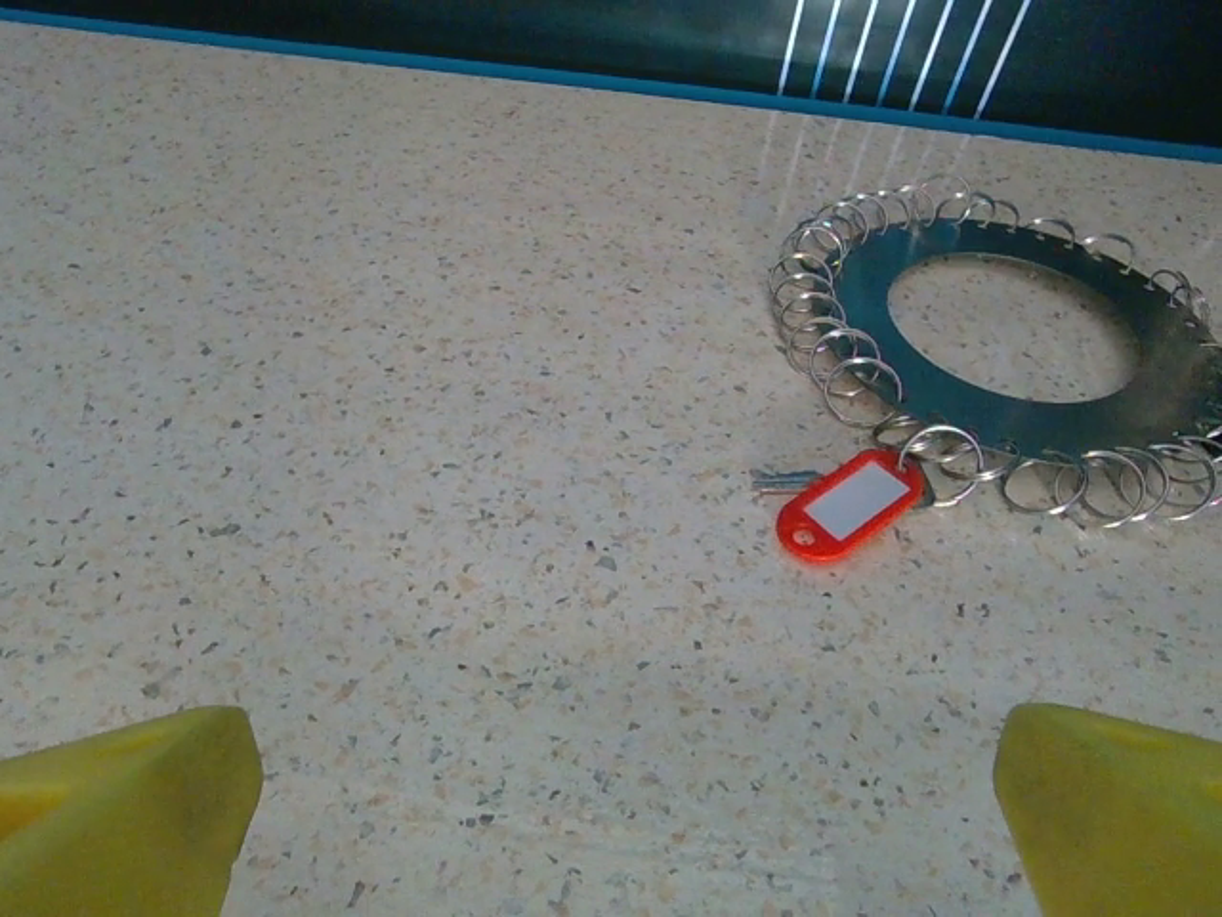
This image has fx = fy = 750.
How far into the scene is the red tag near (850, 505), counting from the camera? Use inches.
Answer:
Somewhere near 8.3 in.
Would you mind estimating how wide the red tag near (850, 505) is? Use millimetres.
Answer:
That'd be about 22 mm.
